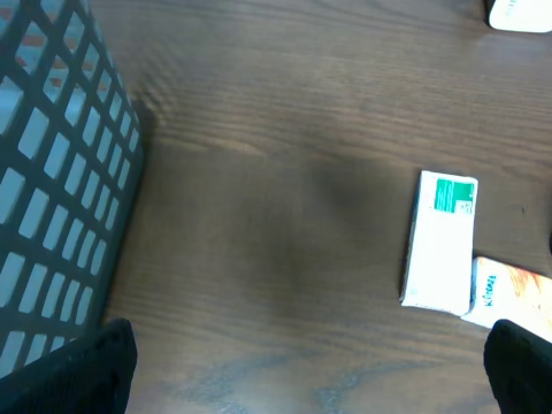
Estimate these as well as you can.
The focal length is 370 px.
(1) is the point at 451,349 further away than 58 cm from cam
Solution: no
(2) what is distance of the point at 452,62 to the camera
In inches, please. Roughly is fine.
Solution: about 16 in
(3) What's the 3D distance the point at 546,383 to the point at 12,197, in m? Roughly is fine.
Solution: about 0.23 m
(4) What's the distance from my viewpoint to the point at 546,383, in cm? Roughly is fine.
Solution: about 7 cm
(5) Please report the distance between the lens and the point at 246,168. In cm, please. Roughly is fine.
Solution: about 37 cm
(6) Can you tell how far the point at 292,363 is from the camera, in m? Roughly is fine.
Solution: about 0.30 m
